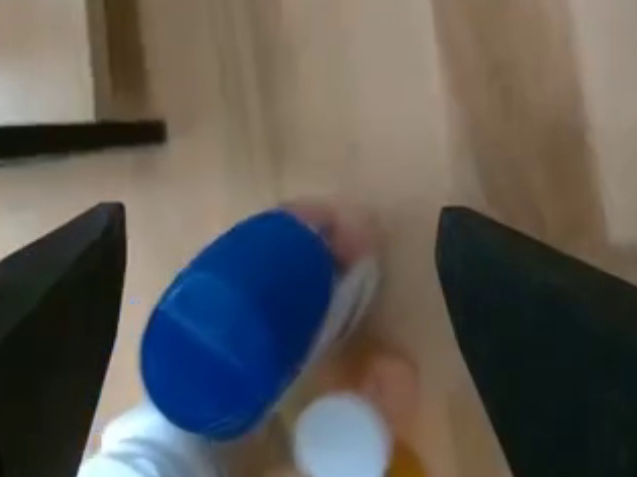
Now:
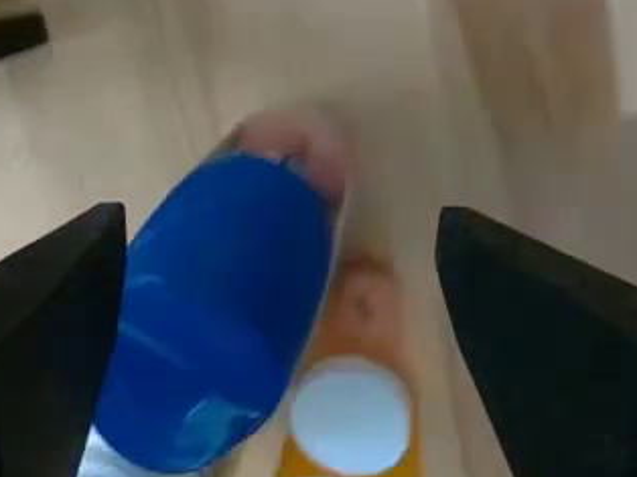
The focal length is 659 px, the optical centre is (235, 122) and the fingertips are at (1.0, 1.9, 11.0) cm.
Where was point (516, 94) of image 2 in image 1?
[518, 215]
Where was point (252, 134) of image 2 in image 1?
[295, 207]
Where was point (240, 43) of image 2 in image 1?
[305, 153]
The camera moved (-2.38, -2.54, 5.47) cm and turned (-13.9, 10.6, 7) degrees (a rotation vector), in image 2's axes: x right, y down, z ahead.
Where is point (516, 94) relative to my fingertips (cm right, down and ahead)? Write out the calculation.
In image 1: (518, 215)
Lens distortion: small
Corrected for the turn = (518, 215) rotated by (13.9, -10.6, -7) degrees = (382, 27)
Parallax in x = 382 - 516 = -134 px
Pixels from centre = 382 - 235 = 147 px
Depth = (focal length × move right - pixels from centre × move ahead) / parallax = (659 × (-2.38) - 147 × 5.47) / (-134) = (-1568.42 - 804.09) / (-134) = -2372.51 / (-134) = 17.7 cm
Right of the camera = (x - centre x) × depth / focal length = (516 - 235) × 17.7 / 659 = 7.5 cm
Down from the camera = (y - centre y) × depth / focal length = (94 - 122) × 17.7 / 659 = -0.8 cm
Offset = (right, down, depth) - fingertips = (7.5, -0.8, 17.7) - (1.0, 1.9, 11.0) = (6.5, -2.7, 6.7) cm
If I closed now, would that point be between the fingertips? no
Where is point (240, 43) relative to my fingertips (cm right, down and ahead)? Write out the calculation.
In image 1: (305, 153)
Lens distortion: small
Corrected for the turn = (305, 153) rotated by (13.9, -10.6, -7) degrees = (176, -10)
Parallax in x = 176 - 240 = -64 px
Pixels from centre = 176 - 235 = -59 px
Depth = (focal length × move right - pixels from centre × move ahead) / parallax = (659 × (-2.38) - (-59) × 5.47) / (-64) = (-1568.42 - (-322.73)) / (-64) = -1245.69 / (-64) = 19.5 cm
Right of the camera = (x - centre x) × depth / focal length = (240 - 235) × 19.5 / 659 = 0.1 cm
Down from the camera = (y - centre y) × depth / focal length = (43 - 122) × 19.5 / 659 = -2.3 cm
Offset = (right, down, depth) - fingertips = (0.1, -2.3, 19.5) - (1.0, 1.9, 11.0) = (-0.9, -4.2, 8.5) cm
If I closed now, would that point be between the fingertips? no
